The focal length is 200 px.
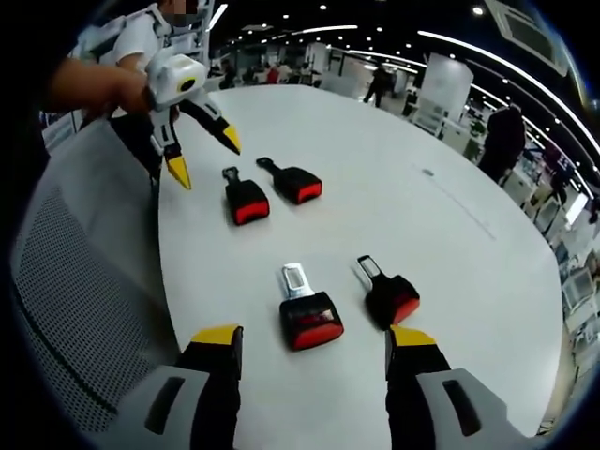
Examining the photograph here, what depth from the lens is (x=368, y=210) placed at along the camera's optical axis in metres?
0.313

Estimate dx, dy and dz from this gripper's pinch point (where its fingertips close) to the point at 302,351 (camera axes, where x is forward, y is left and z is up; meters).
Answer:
(0.040, 0.007, -0.051)

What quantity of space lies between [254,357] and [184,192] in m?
0.285

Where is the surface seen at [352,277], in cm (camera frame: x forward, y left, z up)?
(22.7, -5.4, -5.2)

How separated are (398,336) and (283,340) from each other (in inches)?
4.85

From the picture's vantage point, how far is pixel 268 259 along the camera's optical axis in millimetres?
231

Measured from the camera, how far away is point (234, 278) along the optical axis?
20.8 centimetres

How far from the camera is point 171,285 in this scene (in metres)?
0.188

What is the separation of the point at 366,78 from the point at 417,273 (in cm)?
536.6

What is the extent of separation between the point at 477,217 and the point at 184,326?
2.011 feet

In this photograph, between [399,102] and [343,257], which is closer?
[343,257]

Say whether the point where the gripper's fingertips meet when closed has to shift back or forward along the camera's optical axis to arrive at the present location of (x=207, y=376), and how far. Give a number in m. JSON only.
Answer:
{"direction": "back", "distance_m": 0.072}

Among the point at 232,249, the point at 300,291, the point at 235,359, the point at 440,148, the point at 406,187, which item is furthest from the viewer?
the point at 440,148

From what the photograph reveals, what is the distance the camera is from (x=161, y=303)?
0.175m

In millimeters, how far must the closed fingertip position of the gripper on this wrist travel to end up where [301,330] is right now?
36

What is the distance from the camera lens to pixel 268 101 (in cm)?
80.1

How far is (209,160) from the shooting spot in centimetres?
37.2

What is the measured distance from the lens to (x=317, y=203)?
0.308 meters

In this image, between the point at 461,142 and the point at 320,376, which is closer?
the point at 320,376

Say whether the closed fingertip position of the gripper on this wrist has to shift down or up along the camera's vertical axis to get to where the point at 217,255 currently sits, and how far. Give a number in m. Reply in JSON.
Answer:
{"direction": "up", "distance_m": 0.034}

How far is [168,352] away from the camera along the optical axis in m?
0.139

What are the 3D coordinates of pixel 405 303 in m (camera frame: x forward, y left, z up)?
(0.177, -0.101, -0.072)

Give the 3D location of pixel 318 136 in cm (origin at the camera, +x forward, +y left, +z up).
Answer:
(50.5, -3.4, 26.6)

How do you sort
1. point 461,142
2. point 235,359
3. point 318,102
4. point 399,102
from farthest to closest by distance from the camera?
1. point 399,102
2. point 461,142
3. point 318,102
4. point 235,359

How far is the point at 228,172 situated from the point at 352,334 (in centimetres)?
32.6

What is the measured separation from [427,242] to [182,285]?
351 millimetres

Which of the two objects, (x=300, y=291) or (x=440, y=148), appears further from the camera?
(x=440, y=148)
